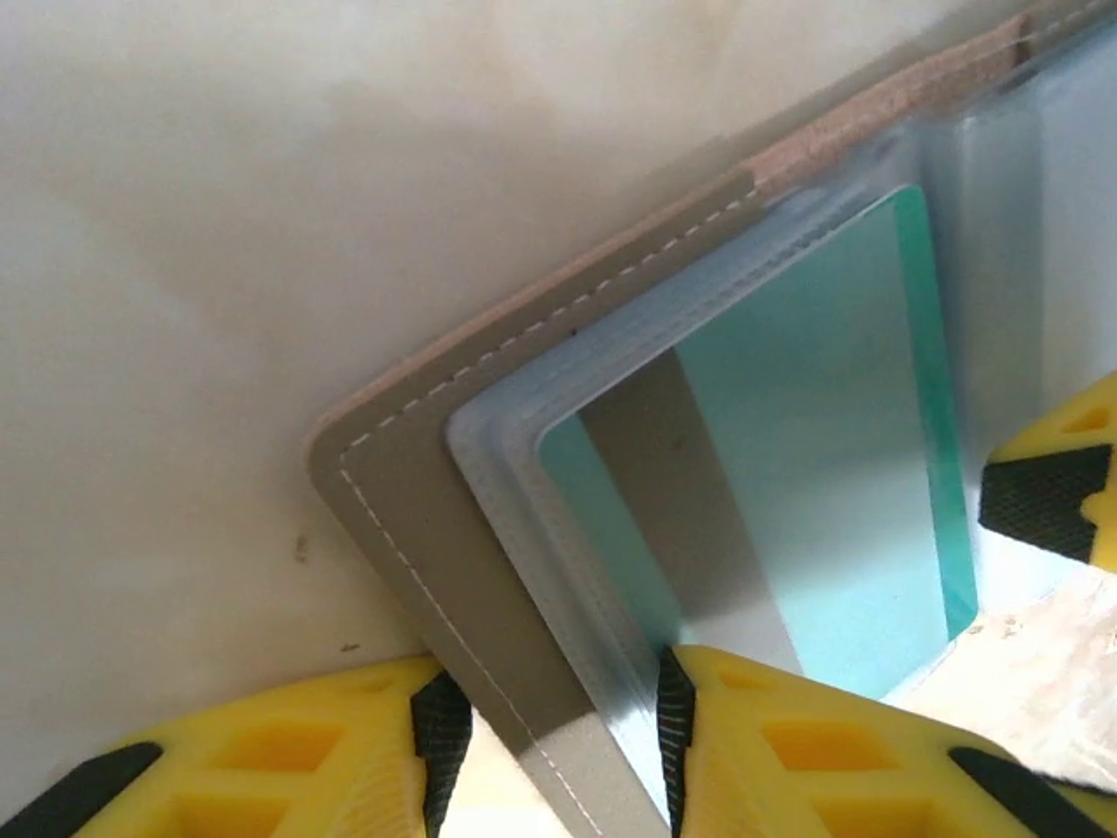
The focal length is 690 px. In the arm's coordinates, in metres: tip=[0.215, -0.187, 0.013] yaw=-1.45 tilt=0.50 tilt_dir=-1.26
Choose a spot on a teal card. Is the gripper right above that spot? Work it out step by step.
Teal card: pixel (821, 454)
Spot straight below the gripper: (552, 675)
Gap right in the image ≈ 0.035 m
Gap up in the image ≈ 0.029 m
Image right, in the arm's axes = (cos(yaw), sin(yaw)) = (cos(-1.45), sin(-1.45)) = (0.121, -0.993)
Image up, in the arm's axes = (-sin(yaw), cos(yaw)) = (0.993, 0.121)
Move = gap right × image right + gap up × image up = 0.035 × (0.121, -0.993) + 0.029 × (0.993, 0.121) = (0.033, -0.031) m
New position = tip + move = (0.215, -0.187) + (0.033, -0.031) = (0.248, -0.218) m
Distance to move = √(0.033² + (-0.031)²) = 0.045 m
Lined up (within 0.02 m)? 0.045 ≥ 0.02, so no
